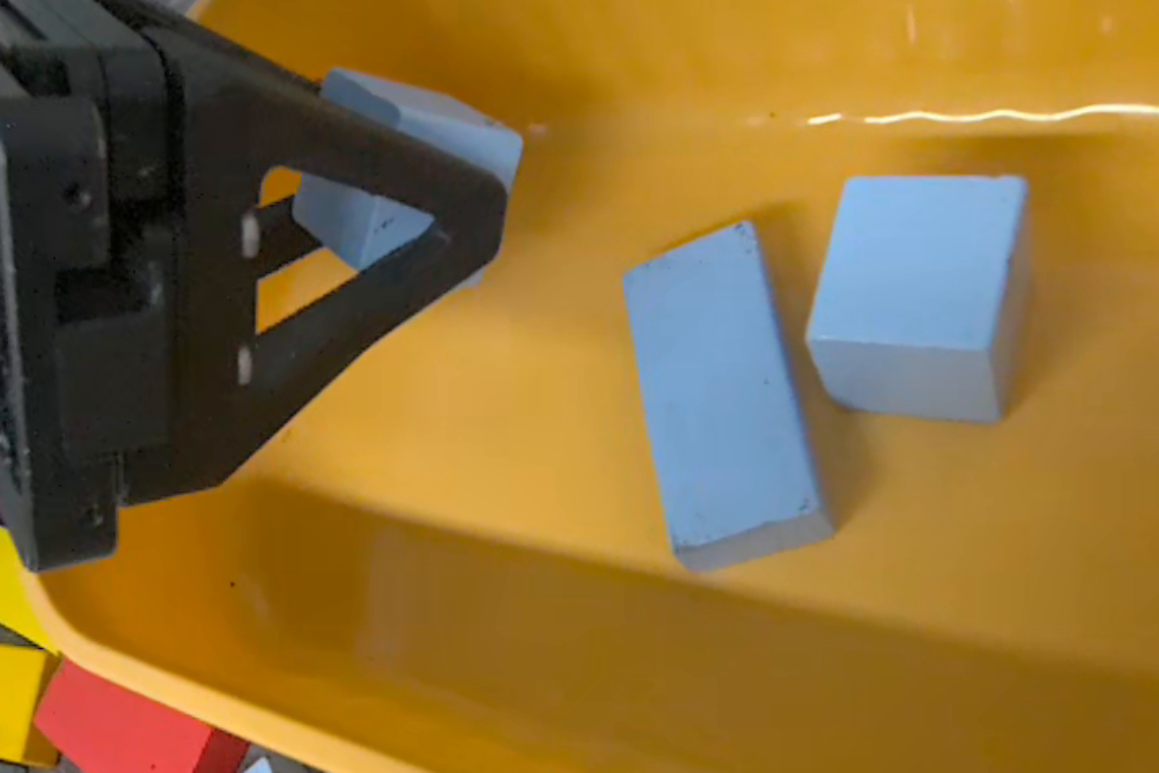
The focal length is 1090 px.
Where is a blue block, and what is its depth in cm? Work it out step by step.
Position in the image: (723, 409)
Edges: (677, 248), (758, 555)
Span in pixels = √((758 - 677)² + (555 - 248)²) = 318 px
True span ≈ 6.2 cm
Depth = focal length × true span / span in pixels = 1090 × 6.2 / 318 = 21.3 cm
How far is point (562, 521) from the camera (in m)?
0.239
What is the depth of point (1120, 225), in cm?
19.6
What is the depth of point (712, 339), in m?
0.215
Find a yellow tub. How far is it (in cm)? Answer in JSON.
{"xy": [1037, 747], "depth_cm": 18.1}
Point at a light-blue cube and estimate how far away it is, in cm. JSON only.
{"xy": [930, 267], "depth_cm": 18.3}
